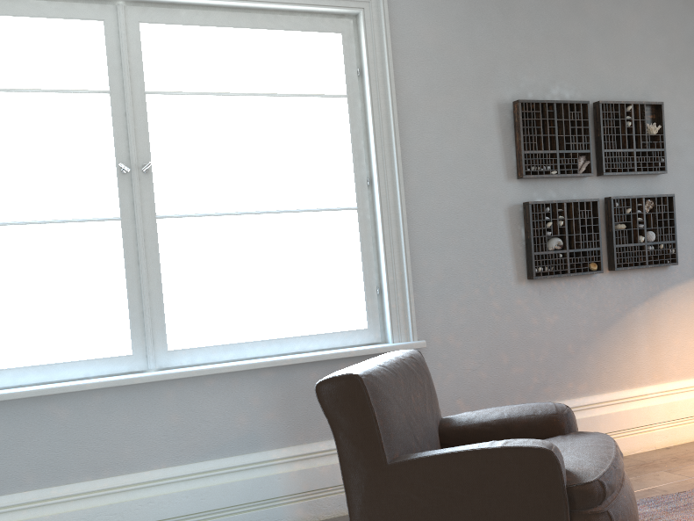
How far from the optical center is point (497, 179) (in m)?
4.13

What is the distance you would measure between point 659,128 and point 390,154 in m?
1.70

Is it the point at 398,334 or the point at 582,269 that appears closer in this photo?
the point at 398,334

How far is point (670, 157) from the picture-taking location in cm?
459

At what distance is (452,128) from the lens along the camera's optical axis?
13.3ft

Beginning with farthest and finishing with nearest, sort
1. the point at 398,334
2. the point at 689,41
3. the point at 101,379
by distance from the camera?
the point at 689,41, the point at 398,334, the point at 101,379

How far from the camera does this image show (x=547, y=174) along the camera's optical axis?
4.21 metres

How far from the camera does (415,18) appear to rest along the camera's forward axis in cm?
401

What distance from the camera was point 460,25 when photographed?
411 cm

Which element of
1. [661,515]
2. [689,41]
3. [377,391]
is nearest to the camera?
[377,391]

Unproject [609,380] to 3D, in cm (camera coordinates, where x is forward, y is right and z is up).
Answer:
(431, 147, -68)

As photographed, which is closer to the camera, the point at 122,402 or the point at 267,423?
the point at 122,402

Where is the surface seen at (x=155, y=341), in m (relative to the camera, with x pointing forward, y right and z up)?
(3.46, -0.85, -0.36)

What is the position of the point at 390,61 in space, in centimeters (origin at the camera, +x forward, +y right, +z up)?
(390, 22, 99)

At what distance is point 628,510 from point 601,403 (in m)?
1.96

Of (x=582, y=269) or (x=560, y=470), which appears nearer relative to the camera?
(x=560, y=470)

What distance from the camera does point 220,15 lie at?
368cm

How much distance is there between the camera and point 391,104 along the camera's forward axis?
389 cm

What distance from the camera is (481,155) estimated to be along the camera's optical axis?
162 inches

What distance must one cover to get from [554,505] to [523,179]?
228 cm

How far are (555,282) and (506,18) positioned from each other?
1456 mm

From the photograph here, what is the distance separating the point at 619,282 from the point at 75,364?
9.60 feet

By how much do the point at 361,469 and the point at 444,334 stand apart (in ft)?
5.22
